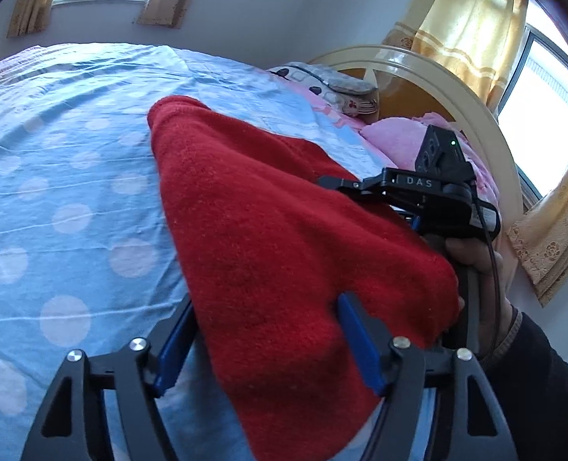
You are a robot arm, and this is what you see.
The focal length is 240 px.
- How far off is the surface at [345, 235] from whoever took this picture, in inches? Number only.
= 5.2
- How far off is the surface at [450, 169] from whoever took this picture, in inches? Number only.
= 6.9
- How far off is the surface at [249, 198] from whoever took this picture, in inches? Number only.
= 4.5
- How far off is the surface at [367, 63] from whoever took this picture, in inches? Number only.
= 43.2
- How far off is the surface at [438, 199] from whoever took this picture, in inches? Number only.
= 6.2
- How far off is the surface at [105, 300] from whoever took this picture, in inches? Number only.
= 3.5
